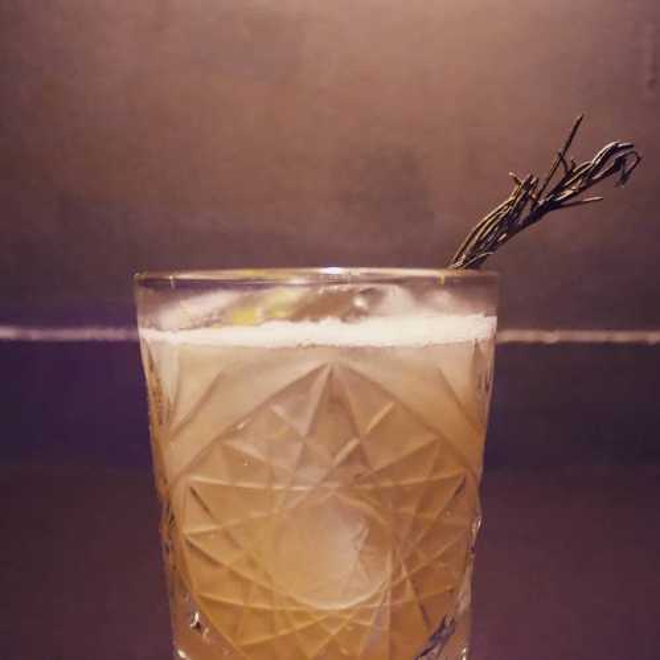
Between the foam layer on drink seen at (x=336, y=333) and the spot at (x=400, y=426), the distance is 2.7 cm.
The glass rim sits 26.2 cm from the camera.
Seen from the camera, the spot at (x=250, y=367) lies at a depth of 26.9 cm.
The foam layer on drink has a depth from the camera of 26.6 cm.
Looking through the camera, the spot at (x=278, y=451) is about 27.0 cm away.
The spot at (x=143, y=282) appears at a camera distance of 28.6 cm.
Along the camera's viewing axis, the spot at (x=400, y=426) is 27.2 cm out.
